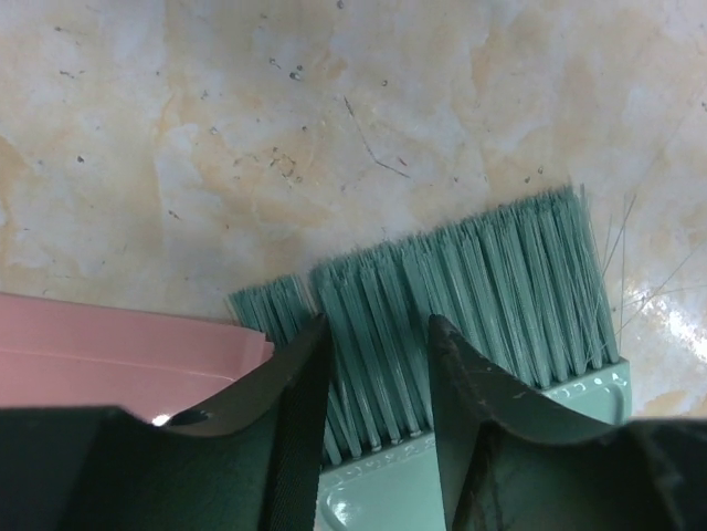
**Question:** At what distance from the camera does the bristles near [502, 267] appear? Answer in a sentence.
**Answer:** Along the camera's viewing axis, the bristles near [502, 267] is 15.7 centimeters out.

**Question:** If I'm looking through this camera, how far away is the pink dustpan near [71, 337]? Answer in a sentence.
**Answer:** The camera sees the pink dustpan near [71, 337] at a depth of 14.6 centimeters.

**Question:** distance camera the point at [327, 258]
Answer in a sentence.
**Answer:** The point at [327, 258] has a depth from the camera of 15.2 centimeters.

